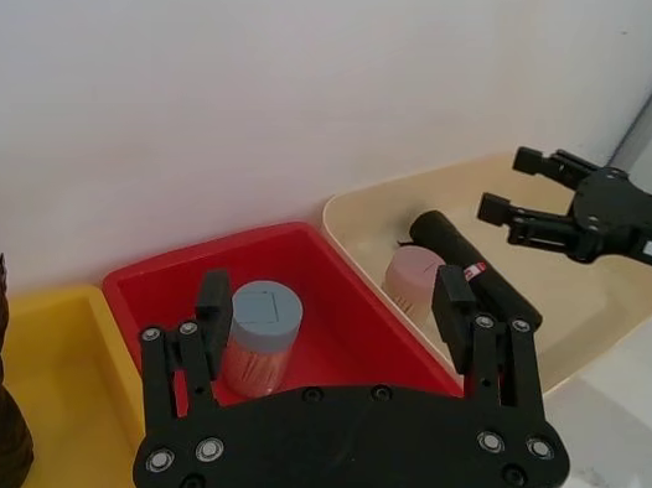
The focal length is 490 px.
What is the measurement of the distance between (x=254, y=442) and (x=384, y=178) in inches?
16.69

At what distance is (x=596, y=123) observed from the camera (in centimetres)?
72.7

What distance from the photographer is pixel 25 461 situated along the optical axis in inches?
11.67

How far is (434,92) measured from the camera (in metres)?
0.463

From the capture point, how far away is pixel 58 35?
0.255m

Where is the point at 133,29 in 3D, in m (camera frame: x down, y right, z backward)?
(-0.122, -0.109, -0.274)

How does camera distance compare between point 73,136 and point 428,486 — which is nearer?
point 428,486

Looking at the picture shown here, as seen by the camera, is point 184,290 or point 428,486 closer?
point 428,486

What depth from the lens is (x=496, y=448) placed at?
0.327 ft

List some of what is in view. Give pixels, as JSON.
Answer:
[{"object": "garbage bag", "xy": [475, 271]}]

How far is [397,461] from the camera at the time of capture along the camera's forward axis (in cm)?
9.8

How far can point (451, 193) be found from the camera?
583mm

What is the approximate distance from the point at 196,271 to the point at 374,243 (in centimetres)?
21.4

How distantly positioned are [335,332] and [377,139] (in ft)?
0.598

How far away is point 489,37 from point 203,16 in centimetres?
28.8

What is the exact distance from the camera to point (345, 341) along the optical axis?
0.418m

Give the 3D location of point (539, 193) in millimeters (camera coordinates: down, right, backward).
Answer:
(-64, 271, -618)

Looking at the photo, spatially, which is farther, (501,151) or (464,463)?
(501,151)
